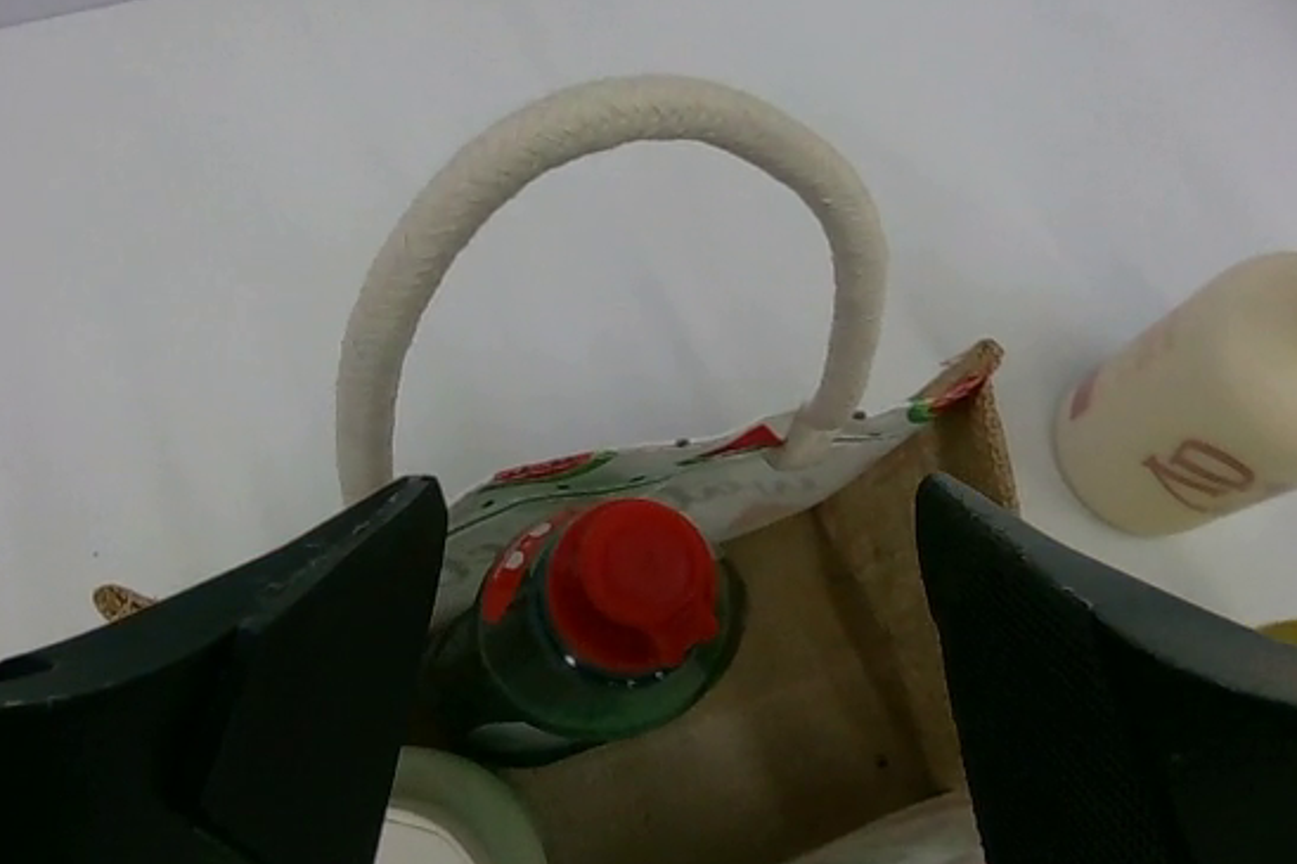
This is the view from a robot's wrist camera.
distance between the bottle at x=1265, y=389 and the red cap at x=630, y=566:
243 mm
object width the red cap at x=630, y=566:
29 mm
